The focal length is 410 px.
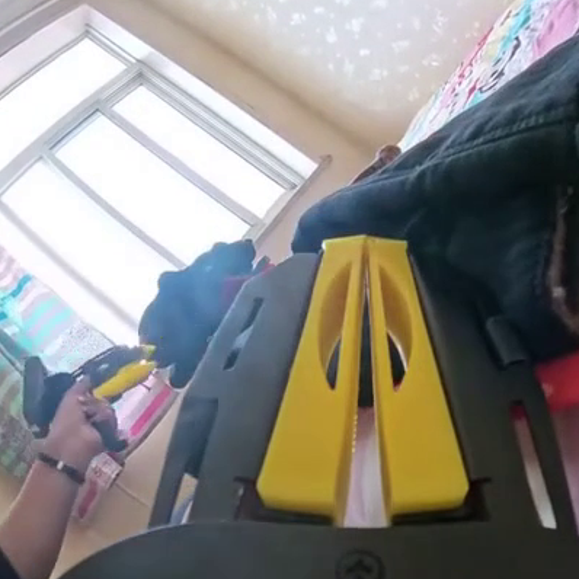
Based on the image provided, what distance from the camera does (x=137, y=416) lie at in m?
1.761

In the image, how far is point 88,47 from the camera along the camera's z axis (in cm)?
273.5

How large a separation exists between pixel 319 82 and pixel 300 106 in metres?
0.269

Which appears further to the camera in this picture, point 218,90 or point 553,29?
point 218,90

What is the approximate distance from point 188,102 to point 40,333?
1.877 metres

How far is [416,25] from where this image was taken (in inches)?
68.55

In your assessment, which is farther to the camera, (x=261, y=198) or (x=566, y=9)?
(x=261, y=198)

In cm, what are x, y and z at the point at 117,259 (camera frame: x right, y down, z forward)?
(-102.3, -16.2, 231.9)

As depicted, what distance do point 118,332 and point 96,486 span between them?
0.901 metres

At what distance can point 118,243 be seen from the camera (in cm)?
234.7

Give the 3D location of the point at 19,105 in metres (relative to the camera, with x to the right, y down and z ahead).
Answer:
(-2.009, -1.258, 2.452)

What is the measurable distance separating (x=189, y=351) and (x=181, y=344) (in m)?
0.032

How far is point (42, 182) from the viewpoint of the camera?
7.684 feet

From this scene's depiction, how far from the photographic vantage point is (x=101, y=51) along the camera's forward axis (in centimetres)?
275.0

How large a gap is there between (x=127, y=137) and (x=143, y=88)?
495 mm

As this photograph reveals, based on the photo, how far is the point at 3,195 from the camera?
2253mm

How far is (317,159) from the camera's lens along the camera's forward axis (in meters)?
2.550

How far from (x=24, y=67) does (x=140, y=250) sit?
1.792 meters

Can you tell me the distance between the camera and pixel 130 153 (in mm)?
2547

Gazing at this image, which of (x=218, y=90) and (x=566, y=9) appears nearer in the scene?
(x=566, y=9)

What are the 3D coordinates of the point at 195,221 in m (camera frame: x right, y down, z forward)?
(-0.594, -0.415, 2.513)
